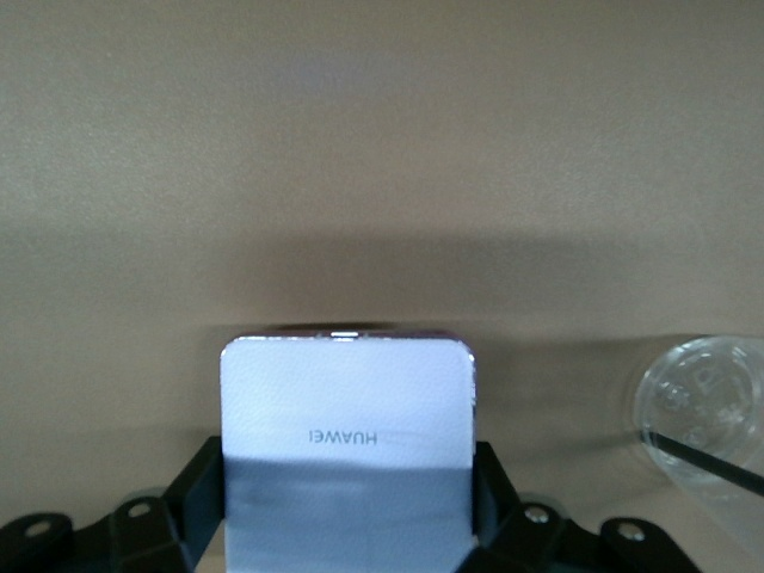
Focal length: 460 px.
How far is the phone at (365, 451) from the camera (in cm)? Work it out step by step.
Physical size ≈ 7.4 cm
Endpoints: (223, 451), (473, 451)
Apparent size = 473 - 223 = 250 px
Depth = focal length * physical size / apparent size = 460 * 7.4 / 250 = 13.6 cm
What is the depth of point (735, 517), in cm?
20.4
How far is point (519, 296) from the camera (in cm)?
17.6
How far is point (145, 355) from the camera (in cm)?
16.2
